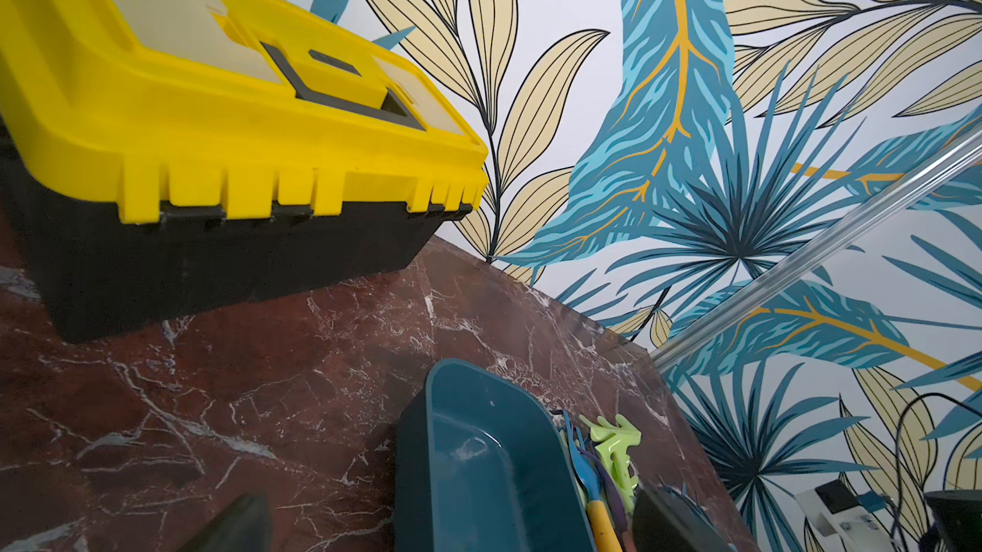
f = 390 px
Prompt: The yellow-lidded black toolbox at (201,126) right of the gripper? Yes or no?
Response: no

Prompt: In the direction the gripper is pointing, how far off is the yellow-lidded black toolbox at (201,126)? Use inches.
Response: 5.0 inches

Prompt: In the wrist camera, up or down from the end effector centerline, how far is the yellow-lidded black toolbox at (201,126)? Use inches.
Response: up 2.8 inches

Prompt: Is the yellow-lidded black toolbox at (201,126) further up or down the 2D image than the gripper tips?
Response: up

